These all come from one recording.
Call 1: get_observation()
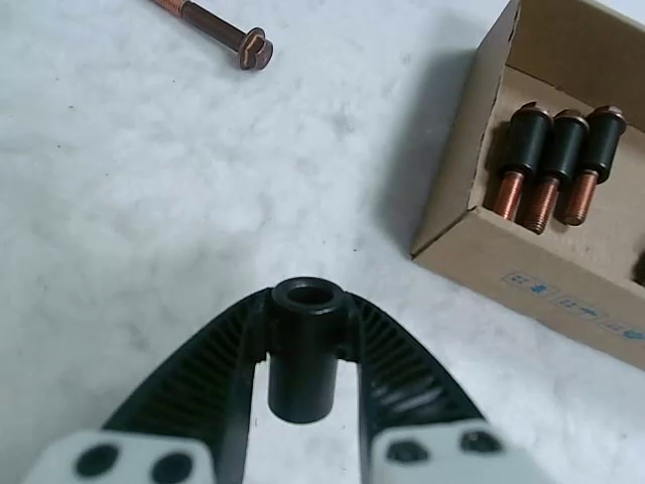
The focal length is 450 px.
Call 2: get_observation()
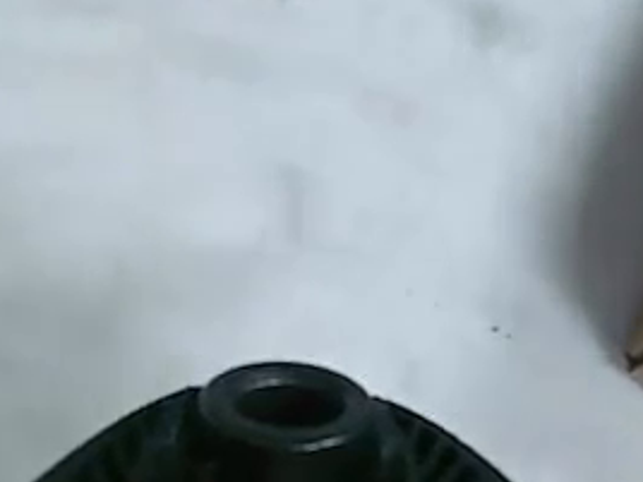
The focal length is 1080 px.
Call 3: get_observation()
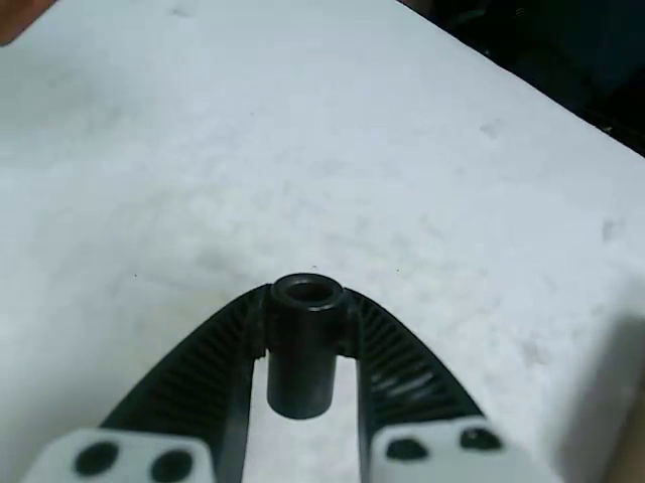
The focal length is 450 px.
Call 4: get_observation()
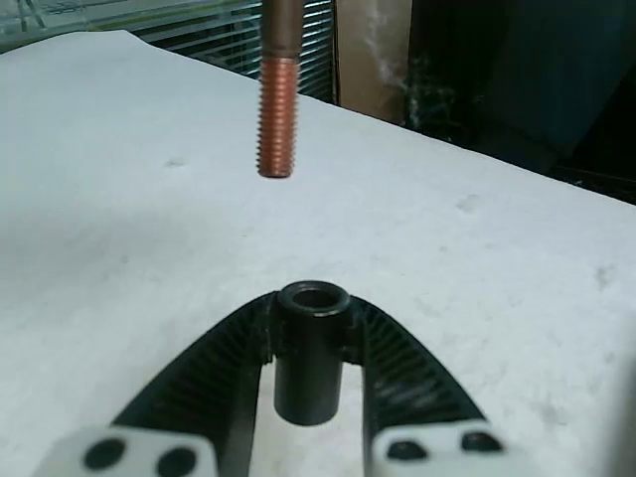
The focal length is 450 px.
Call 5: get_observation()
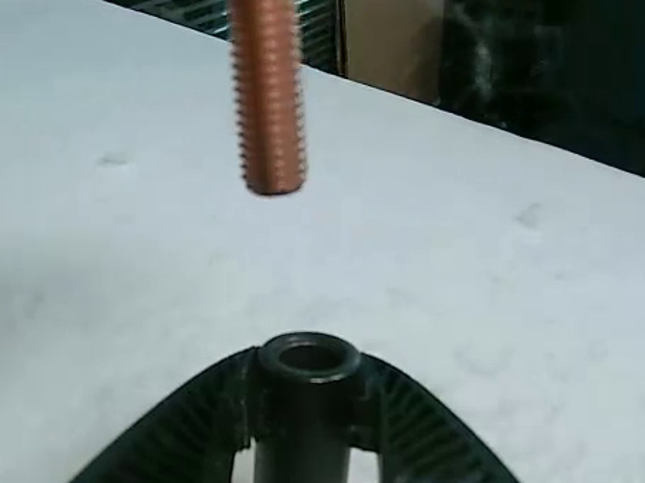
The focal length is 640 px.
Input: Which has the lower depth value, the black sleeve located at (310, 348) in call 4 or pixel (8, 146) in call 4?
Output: black sleeve located at (310, 348) in call 4
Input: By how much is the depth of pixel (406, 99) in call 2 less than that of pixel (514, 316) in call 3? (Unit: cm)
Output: 3.8
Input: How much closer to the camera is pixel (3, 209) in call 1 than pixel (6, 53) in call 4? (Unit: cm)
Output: 38.9
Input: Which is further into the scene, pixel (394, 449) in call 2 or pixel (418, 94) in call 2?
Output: pixel (418, 94) in call 2
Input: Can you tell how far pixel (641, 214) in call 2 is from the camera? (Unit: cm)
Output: 20.6
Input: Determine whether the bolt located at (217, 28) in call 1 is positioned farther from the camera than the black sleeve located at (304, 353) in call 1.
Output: yes
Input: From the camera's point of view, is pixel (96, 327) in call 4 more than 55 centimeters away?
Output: no
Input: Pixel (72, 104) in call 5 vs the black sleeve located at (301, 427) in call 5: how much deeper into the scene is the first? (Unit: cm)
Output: 31.4
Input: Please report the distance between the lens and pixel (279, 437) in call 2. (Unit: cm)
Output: 11.6
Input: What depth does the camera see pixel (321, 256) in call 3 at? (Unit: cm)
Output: 24.0
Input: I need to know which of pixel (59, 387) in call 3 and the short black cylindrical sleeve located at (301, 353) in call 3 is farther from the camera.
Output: pixel (59, 387) in call 3
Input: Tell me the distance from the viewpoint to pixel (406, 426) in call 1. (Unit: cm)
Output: 8.2
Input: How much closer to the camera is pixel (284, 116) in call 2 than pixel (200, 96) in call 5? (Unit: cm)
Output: 26.0
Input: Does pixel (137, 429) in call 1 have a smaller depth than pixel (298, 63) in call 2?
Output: yes
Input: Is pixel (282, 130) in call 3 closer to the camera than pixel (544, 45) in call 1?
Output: no
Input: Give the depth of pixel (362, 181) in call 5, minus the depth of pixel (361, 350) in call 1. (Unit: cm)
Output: 27.0
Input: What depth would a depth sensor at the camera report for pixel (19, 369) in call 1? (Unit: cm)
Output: 15.1
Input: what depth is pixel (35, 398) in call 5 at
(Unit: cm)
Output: 24.2
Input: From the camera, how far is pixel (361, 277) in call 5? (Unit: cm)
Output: 30.6
